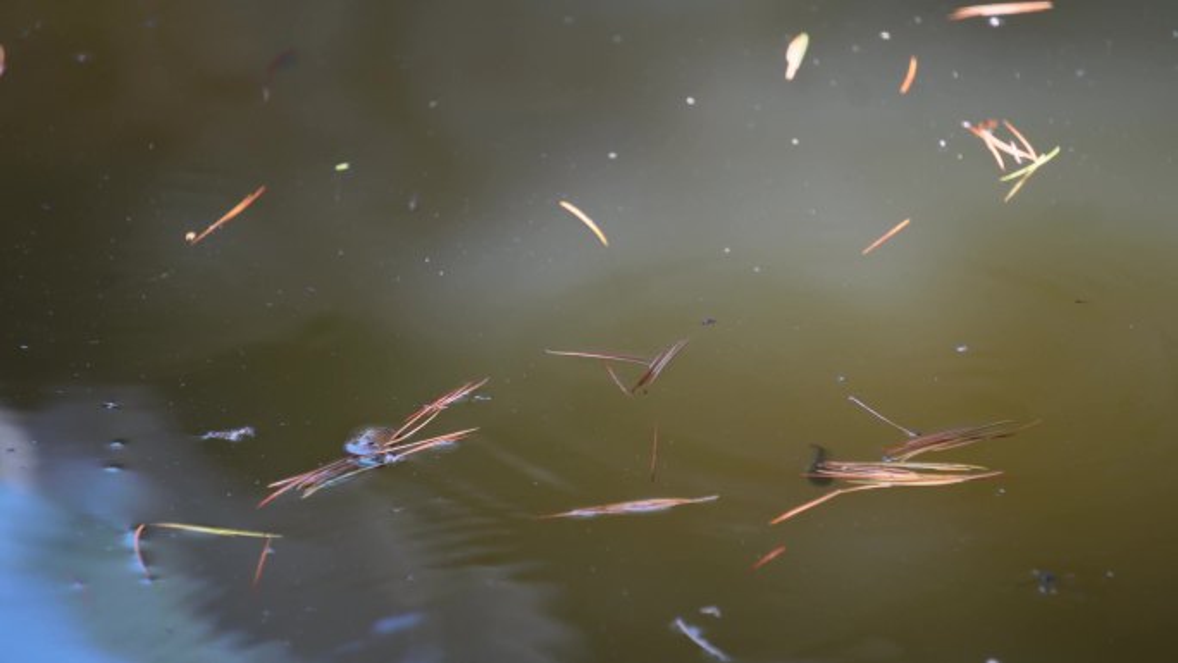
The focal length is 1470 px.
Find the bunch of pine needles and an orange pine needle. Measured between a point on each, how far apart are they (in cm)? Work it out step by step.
Bunch of pine needles: pixel (379, 448), depth ≈ 66.7 cm
Orange pine needle: pixel (226, 217), depth ≈ 68.5 cm
Offset in the image plane ≈ 13.0 cm
Depth offset = 68.5 - 66.7 = 1.8 cm
Distance = √(offset in the image plane² + depth offset²) = √(13.0² + 1.8²) = 13.1 cm
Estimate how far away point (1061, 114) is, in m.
0.688
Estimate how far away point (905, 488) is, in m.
0.659
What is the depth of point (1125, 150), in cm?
69.2
